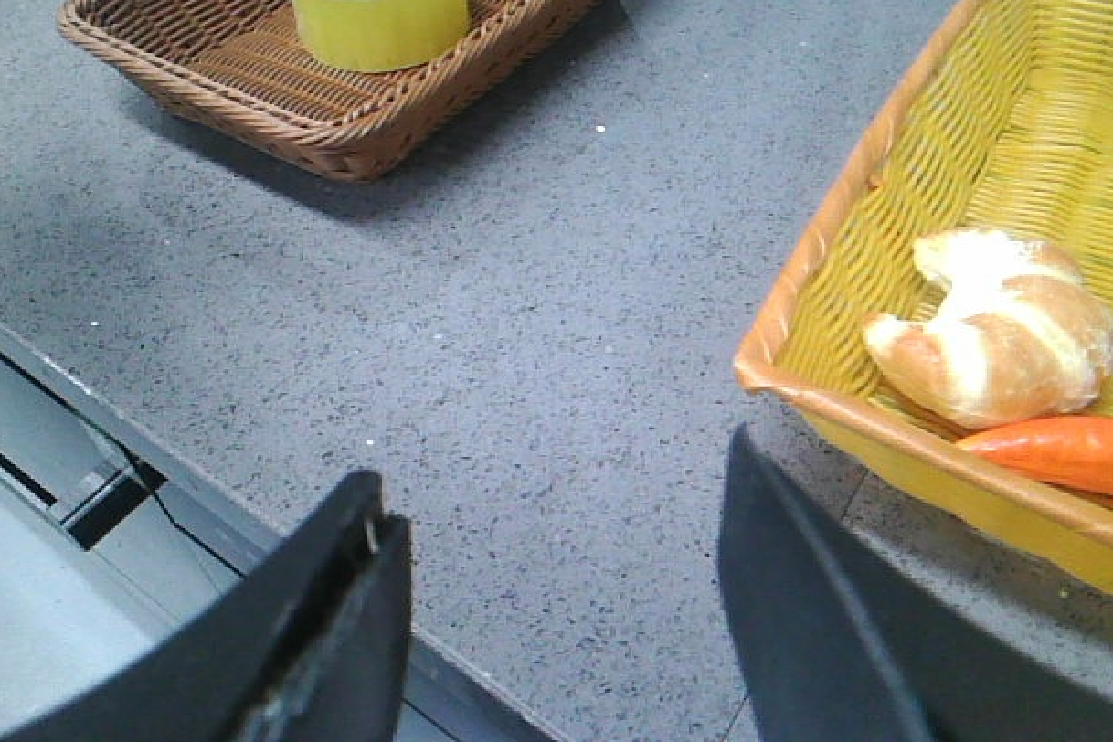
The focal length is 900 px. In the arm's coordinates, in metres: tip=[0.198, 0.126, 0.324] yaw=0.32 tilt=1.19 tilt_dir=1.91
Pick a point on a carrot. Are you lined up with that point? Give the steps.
Carrot: at (1068, 450)
Where the gripper would land if lowered straight down: below the image
Error right in the image ~ 0.169 m
Error up in the image ~ 0.128 m
Image right, in the arm's axes = (cos(yaw), sin(yaw)) = (cos(0.32), sin(0.32)) = (0.949, 0.315)
Image up, in the arm's axes = (-sin(yaw), cos(yaw)) = (-0.315, 0.949)
Move = error right * image right + error up * image up = 0.169 * (0.949, 0.315) + 0.128 * (-0.315, 0.949) = (0.120, 0.175) m
Goal = tip + move = (0.198, 0.126) + (0.120, 0.175) = (0.318, 0.301) m
Length of the move = sqrt(0.120**2 + 0.175**2) = 0.212 m
Lined up (within 0.02 m)? 0.212 >= 0.02, so no
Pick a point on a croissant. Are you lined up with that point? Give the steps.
Croissant: at (1018, 344)
Where the gripper would land if lowered straight down: below the image
Error right in the image ~ 0.158 m
Error up in the image ~ 0.160 m
Image right, in the arm's axes = (cos(yaw), sin(yaw)) = (cos(0.32), sin(0.32)) = (0.949, 0.315)
Image up, in the arm's axes = (-sin(yaw), cos(yaw)) = (-0.315, 0.949)
Move = error right * image right + error up * image up = 0.158 * (0.949, 0.315) + 0.160 * (-0.315, 0.949) = (0.100, 0.202) m
Goal = tip + move = (0.198, 0.126) + (0.100, 0.202) = (0.298, 0.328) m
Length of the move = sqrt(0.100**2 + 0.202**2) = 0.225 m
Lined up (within 0.02 m)? 0.225 >= 0.02, so no
